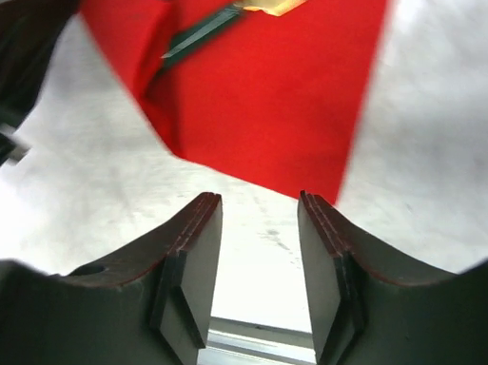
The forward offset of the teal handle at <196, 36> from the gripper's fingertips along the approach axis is 0.091 m.
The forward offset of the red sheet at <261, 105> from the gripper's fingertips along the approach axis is 0.064 m.
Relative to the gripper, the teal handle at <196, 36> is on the left.
